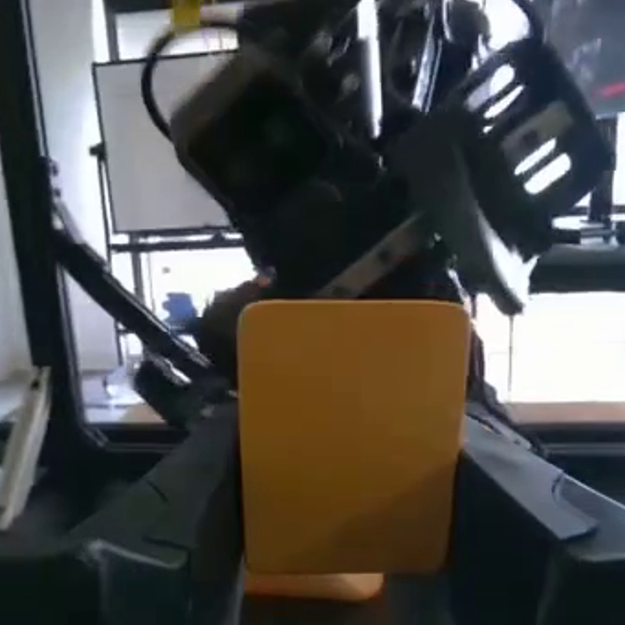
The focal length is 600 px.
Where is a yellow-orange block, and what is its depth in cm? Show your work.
Pixel: (350, 444)
Edges: (241, 446), (459, 452)
Size in the image = sqrt((459 - 241)**2 + (452 - 446)**2) = 218 px
Physical size ~ 3.1 cm
Depth = focal length * physical size / size in the image = 600 * 3.1 / 218 = 8.5 cm
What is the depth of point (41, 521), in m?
0.500
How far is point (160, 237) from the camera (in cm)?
326.8
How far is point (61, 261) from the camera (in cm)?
54.3
